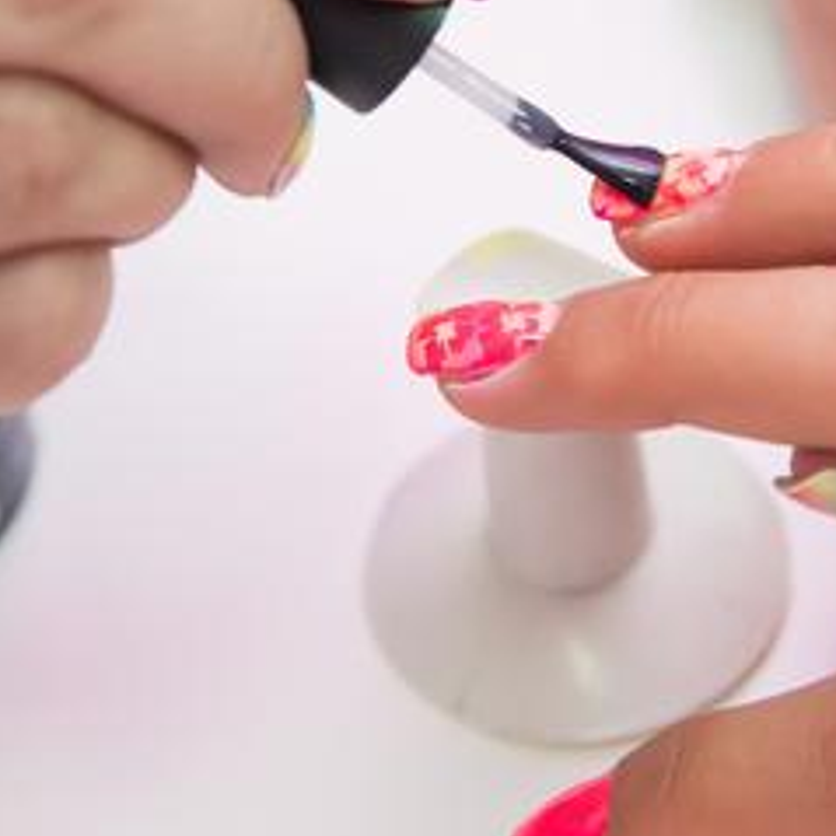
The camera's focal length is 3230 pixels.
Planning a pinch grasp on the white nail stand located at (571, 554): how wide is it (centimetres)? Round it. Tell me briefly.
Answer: roughly 5 centimetres
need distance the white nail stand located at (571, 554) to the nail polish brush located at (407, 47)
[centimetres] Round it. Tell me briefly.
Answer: About 7 centimetres, straight-line.
